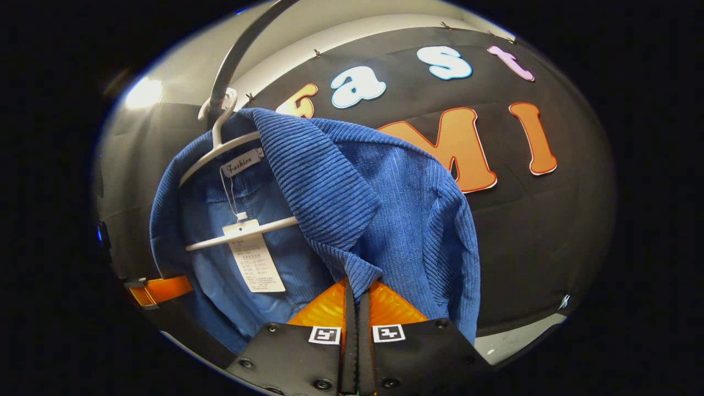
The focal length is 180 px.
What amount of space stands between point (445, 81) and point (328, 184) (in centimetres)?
70.7

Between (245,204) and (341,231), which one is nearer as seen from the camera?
(341,231)

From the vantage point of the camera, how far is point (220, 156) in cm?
15.2

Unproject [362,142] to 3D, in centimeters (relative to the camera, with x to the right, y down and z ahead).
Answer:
(0.7, -5.5, 13.5)

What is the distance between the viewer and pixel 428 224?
14.4cm

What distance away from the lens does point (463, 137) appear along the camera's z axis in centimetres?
47.2

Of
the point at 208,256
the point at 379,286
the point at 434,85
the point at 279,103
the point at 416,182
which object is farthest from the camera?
the point at 279,103

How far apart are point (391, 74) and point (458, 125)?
364mm

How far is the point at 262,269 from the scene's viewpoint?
168mm

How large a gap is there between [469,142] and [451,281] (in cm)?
53.9

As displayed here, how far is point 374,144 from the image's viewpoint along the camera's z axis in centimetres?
13.6

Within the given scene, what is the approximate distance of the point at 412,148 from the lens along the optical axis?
0.137 metres

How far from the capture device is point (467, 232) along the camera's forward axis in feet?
0.442

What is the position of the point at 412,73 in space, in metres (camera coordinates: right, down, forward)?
(0.235, -0.581, 0.492)

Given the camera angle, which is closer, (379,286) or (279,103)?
(379,286)

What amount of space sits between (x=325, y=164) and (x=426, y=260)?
130 mm

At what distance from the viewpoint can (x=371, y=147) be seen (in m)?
0.136

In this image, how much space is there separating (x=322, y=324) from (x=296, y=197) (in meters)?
0.096

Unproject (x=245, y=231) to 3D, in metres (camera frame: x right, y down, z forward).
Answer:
(-0.114, 0.036, 0.157)

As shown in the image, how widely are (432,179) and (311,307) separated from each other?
14.5cm

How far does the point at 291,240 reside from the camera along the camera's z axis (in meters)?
0.165

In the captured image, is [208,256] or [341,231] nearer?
[341,231]

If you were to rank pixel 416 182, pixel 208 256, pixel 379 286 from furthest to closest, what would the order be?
pixel 208 256 > pixel 416 182 > pixel 379 286
